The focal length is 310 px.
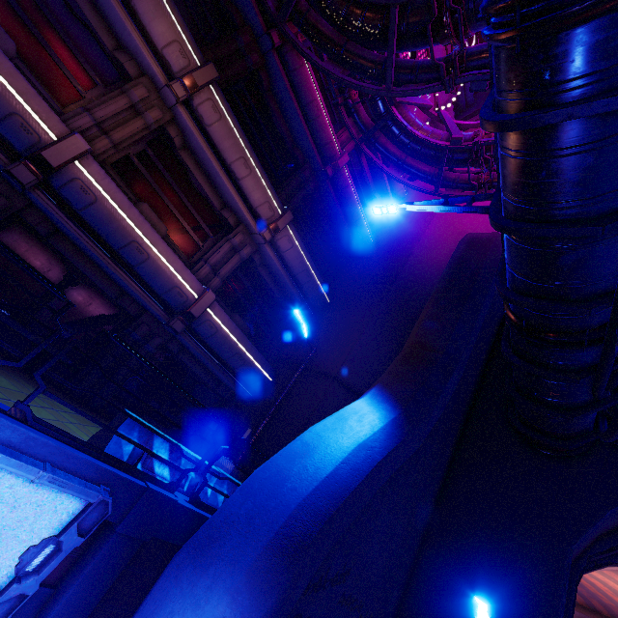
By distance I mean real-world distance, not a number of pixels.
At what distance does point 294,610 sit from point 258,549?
1.59 m

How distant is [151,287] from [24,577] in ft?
23.6

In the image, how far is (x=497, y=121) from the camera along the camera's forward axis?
377 centimetres

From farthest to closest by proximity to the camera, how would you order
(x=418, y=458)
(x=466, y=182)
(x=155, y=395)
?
(x=466, y=182), (x=155, y=395), (x=418, y=458)

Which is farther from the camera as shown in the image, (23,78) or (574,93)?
(23,78)

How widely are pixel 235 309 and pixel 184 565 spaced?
372 inches

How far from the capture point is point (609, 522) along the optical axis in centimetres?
808

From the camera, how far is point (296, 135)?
13.3 m

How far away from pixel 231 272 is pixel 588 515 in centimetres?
1263

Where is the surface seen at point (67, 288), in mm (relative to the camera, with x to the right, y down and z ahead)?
(-6660, -572, 8508)

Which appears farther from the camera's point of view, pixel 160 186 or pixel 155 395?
pixel 155 395

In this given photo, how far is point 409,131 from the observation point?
12898 millimetres

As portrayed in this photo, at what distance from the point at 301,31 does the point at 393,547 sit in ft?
50.0

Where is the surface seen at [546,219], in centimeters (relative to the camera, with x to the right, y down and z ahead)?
(333, -126, 434)

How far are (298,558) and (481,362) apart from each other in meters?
9.20

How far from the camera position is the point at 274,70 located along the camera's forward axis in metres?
11.7

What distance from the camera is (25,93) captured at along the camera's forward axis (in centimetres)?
663

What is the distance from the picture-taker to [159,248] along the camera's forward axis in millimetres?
9008

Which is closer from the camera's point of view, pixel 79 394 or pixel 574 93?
pixel 574 93

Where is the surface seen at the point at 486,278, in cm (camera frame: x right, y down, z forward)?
(523, -90, 912)

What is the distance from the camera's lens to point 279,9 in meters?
10.4

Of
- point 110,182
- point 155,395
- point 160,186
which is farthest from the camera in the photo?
point 155,395

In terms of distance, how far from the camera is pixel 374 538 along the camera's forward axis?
6.17 meters
